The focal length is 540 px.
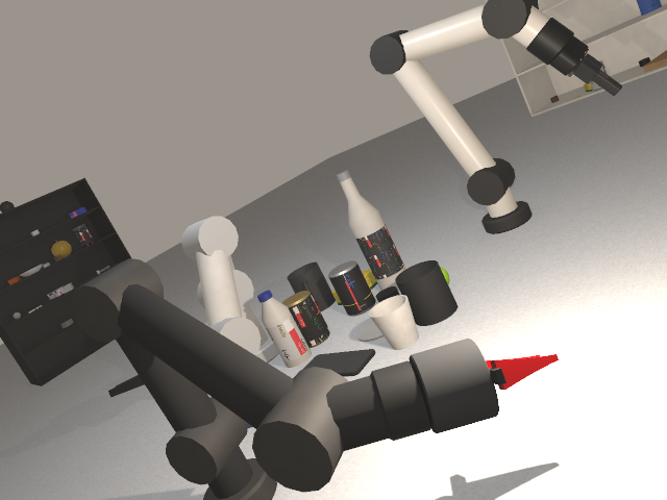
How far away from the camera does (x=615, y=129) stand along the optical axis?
68.11 inches

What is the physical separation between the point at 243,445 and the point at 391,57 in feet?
2.969

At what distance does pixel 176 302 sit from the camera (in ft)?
8.194

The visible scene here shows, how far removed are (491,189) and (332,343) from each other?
52.1 centimetres

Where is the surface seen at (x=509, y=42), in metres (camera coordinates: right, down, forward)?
(0.836, -0.992, 2.641)

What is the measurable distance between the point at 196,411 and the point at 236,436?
69 millimetres

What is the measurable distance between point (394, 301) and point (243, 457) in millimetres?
411

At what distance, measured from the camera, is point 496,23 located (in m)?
1.103

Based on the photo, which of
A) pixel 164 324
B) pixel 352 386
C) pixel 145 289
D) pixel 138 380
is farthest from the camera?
pixel 138 380

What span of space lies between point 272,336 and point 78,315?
0.508 meters

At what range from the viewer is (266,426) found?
48.0 centimetres

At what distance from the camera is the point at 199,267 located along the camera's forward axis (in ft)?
3.895

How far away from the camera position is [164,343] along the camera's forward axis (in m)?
0.598

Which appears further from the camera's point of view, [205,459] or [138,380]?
[138,380]

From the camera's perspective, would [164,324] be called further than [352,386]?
Yes

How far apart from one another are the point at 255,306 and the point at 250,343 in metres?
0.646

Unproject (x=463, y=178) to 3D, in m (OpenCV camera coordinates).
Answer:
(0.493, -0.271, 2.103)

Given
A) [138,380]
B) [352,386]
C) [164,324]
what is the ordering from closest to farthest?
1. [352,386]
2. [164,324]
3. [138,380]

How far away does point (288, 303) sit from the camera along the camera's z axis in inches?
46.55

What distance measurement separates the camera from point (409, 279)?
42.58 inches

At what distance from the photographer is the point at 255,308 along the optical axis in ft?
5.664

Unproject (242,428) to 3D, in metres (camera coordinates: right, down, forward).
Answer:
(-0.127, 0.248, 0.749)
